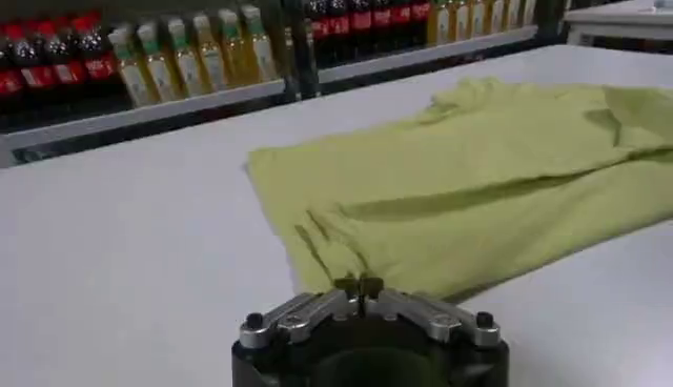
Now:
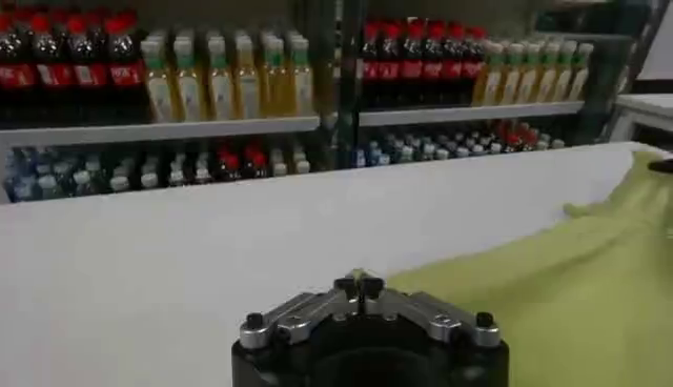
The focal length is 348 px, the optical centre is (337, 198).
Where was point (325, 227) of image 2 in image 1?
[265, 140]
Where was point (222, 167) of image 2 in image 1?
hidden
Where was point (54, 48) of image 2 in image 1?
[32, 53]
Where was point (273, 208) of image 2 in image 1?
[225, 136]
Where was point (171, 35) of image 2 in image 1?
[136, 26]
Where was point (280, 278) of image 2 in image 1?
[224, 172]
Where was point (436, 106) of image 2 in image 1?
[393, 52]
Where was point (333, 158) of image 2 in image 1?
hidden
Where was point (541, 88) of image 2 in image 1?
[492, 19]
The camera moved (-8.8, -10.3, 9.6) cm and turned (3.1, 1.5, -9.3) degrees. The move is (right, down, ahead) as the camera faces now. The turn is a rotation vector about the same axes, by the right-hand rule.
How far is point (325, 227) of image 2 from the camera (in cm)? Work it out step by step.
Same point in image 1: (265, 140)
Lens distortion: small
Corrected for the turn = (265, 140) rotated by (-3.1, -1.5, 9.3) degrees = (265, 147)
Shift in y = 147 - 227 = -80 px
Pixels from centre = 147 - 198 = -51 px
Depth = (focal length * move down - pixels from centre * move ahead) / shift = (348 * (-10.3) - (-51) * 9.6) / (-80) = (-3584.4 - (-489.6)) / (-80) = -3094.8 / (-80) = 38.7 cm
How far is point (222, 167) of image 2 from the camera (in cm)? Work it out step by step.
Same point in image 1: hidden, so can't triangulate
Estimated depth: about 100.3 cm
